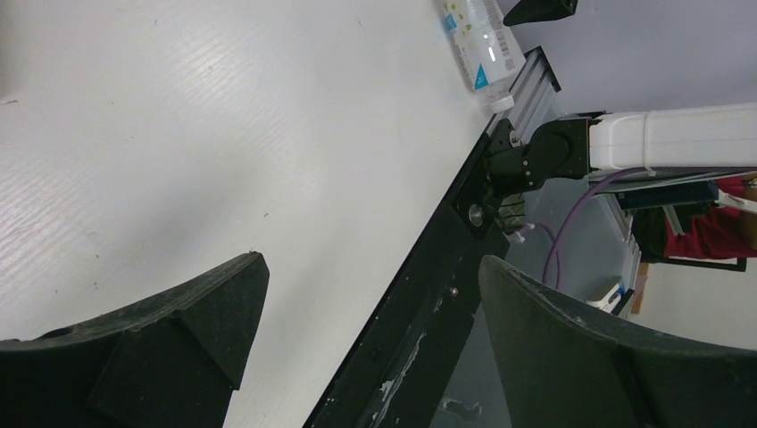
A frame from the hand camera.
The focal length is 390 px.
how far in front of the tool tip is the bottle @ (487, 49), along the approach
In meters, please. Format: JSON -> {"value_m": 0.394}
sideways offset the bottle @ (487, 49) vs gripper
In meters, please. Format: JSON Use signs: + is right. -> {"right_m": 0.132}
